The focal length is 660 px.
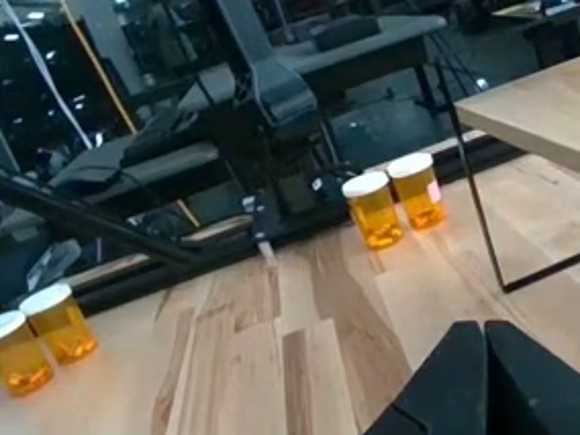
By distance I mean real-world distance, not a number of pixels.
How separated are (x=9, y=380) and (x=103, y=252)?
24.3 centimetres

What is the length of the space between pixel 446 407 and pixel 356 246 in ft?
2.00

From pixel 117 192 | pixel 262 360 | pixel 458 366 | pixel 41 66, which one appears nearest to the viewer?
pixel 458 366

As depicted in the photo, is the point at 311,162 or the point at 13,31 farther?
the point at 13,31

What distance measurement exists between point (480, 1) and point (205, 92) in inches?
95.32

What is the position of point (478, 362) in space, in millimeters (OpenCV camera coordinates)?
(24, 19, 82)

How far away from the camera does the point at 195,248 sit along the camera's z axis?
0.78 meters

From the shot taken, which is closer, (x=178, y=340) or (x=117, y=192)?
(x=178, y=340)

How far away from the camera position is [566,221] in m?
0.54

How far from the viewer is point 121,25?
3.83m

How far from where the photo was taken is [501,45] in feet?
10.45

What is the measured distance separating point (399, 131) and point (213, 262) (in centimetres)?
43.0

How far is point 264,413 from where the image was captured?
457mm

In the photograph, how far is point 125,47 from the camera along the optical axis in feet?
12.62

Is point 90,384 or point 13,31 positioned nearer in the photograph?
point 90,384

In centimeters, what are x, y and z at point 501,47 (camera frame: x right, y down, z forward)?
(105.6, -85.3, 318.6)

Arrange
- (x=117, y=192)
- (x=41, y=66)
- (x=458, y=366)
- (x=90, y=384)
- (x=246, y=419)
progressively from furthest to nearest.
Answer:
(x=41, y=66)
(x=117, y=192)
(x=90, y=384)
(x=246, y=419)
(x=458, y=366)

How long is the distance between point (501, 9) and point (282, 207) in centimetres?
263.7

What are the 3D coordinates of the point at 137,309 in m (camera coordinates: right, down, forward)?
(-0.155, 0.098, 0.742)

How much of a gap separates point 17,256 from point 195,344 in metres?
0.30

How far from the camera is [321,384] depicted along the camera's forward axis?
460mm

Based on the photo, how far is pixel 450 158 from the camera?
78.7cm

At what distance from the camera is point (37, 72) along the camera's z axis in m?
3.89
